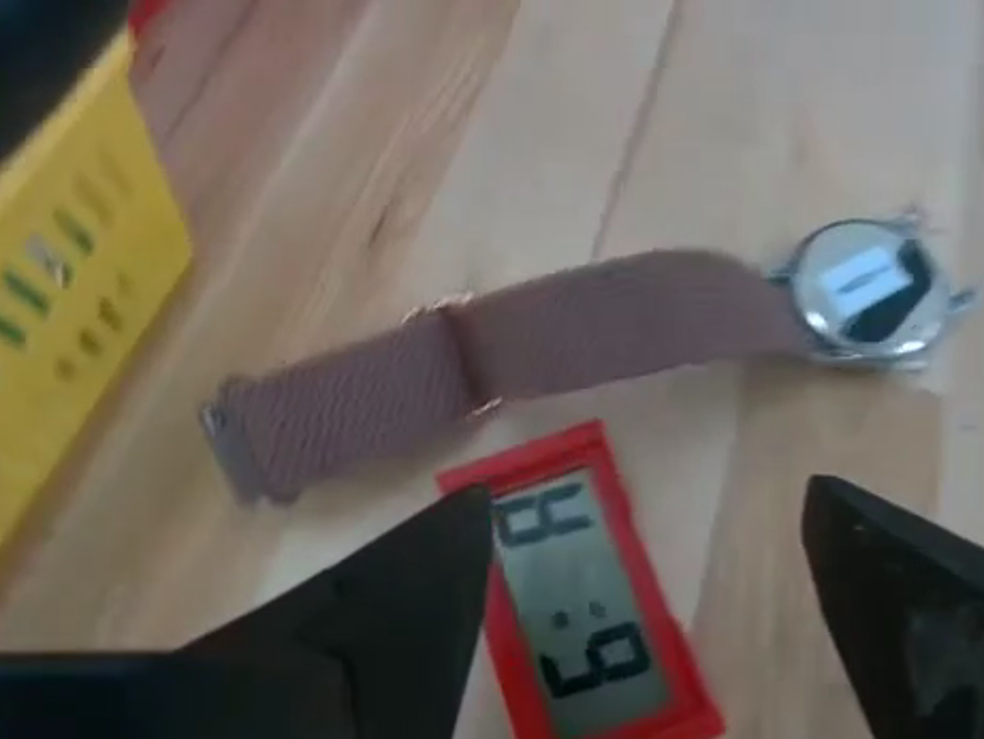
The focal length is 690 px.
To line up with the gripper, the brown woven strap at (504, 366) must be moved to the right in this image.
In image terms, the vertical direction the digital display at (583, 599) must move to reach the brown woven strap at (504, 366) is up.
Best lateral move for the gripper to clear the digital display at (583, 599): right.
